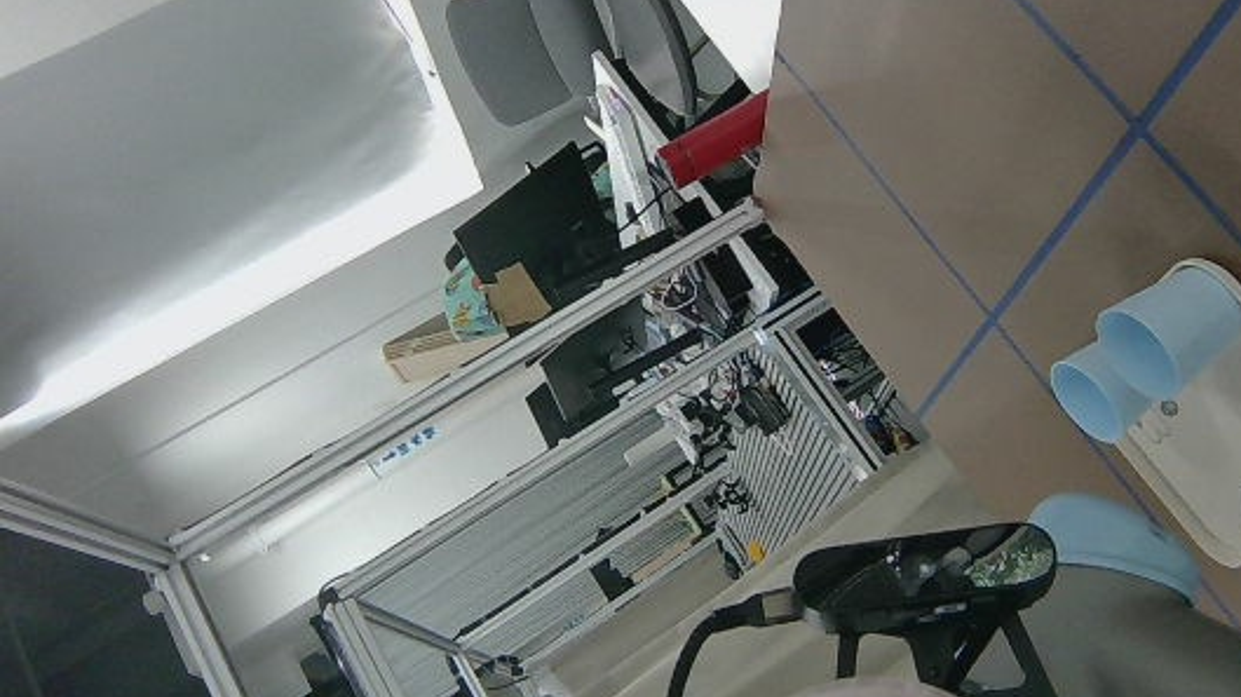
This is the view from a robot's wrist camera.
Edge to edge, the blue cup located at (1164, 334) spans 7 centimeters.
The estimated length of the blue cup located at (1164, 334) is 10 centimeters.
